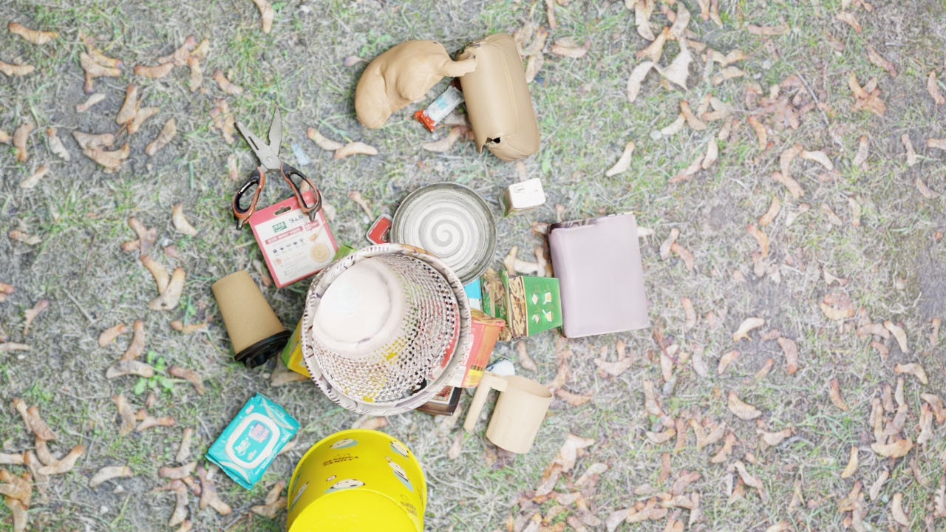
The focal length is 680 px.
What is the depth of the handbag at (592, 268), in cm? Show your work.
Edge pixels: (590, 218), (607, 333)
True size parallel to the image plane ~ 19.6 cm
Size in the image = sqrt((607 - 590)**2 + (333 - 218)**2) = 116 px
Distance = focal length * true size / size in the image = 680 * 19.6 / 116 = 114.9 cm
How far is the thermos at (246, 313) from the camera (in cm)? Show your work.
Edge pixels: (218, 280), (272, 357)
True size parallel to the image plane ~ 14.9 cm
Size in the image = sqrt((272 - 218)**2 + (357 - 280)**2) = 94 px
Distance = focal length * true size / size in the image = 680 * 14.9 / 94 = 107.8 cm
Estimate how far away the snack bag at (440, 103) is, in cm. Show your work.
Edge pixels: (418, 121), (460, 81)
True size parallel to the image plane ~ 9.8 cm
Size in the image = sqrt((460 - 418)**2 + (121 - 81)**2) = 58 px
Distance = focal length * true size / size in the image = 680 * 9.8 / 58 = 114.9 cm
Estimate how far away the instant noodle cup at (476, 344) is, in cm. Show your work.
Edge pixels: (480, 310), (446, 386)
True size parallel to the image plane ~ 12.9 cm
Size in the image = sqrt((480 - 446)**2 + (386 - 310)**2) = 83 px
Distance = focal length * true size / size in the image = 680 * 12.9 / 83 = 105.7 cm
